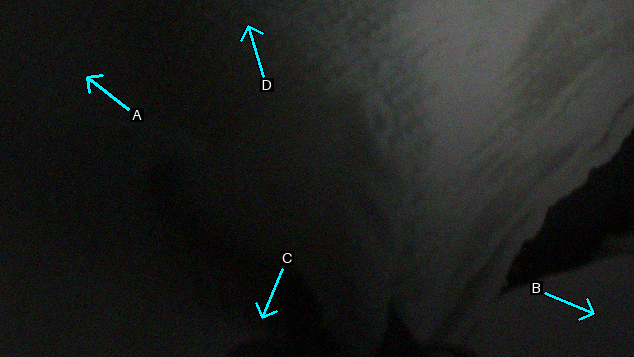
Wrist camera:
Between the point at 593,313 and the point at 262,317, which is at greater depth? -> point at 593,313
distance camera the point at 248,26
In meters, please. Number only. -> 0.168
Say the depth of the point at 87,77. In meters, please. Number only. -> 0.171
